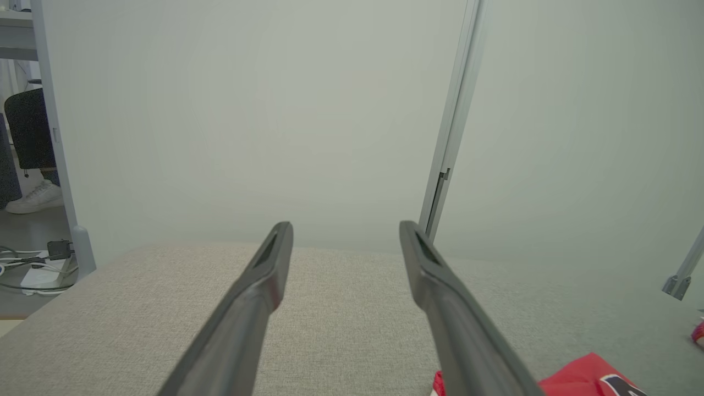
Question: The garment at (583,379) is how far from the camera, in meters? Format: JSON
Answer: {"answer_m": 0.228}

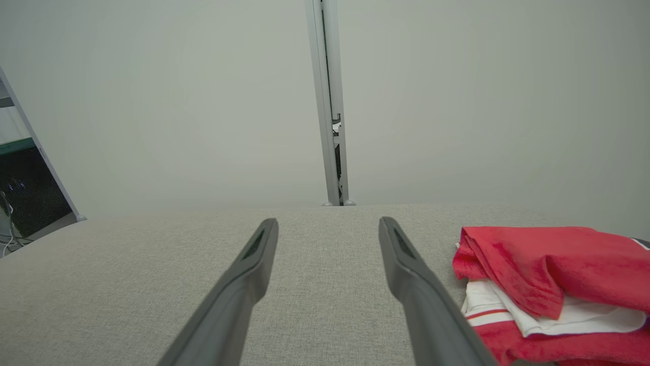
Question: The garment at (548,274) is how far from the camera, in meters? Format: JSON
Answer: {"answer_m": 0.192}

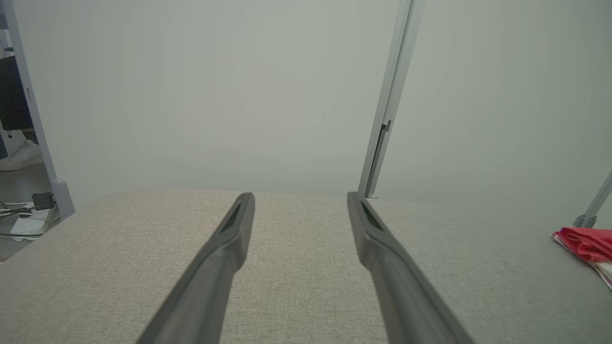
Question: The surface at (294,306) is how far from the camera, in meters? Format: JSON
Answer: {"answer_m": 0.236}

